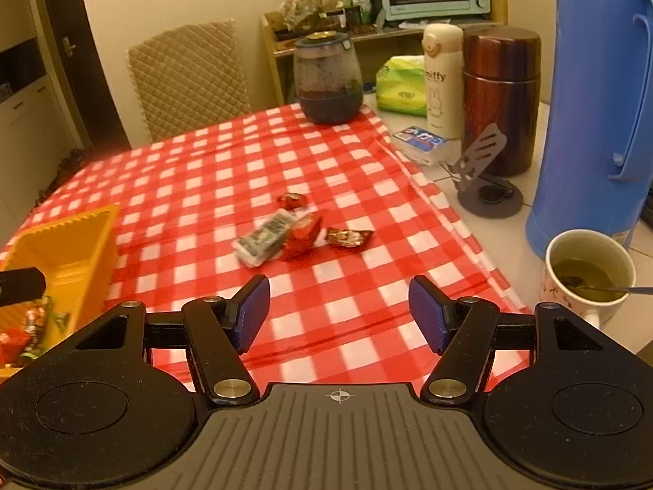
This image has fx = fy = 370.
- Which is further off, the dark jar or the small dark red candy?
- Of the dark jar and the small dark red candy, the one farther from the camera is the dark jar.
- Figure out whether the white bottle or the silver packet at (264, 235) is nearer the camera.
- Of the silver packet at (264, 235) and the white bottle, the camera is closer to the silver packet.
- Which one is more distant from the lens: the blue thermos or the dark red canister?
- From the camera's viewpoint, the farther of the blue thermos and the dark red canister is the dark red canister.
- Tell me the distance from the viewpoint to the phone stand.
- From where the picture was taken, the phone stand is about 0.442 m away.
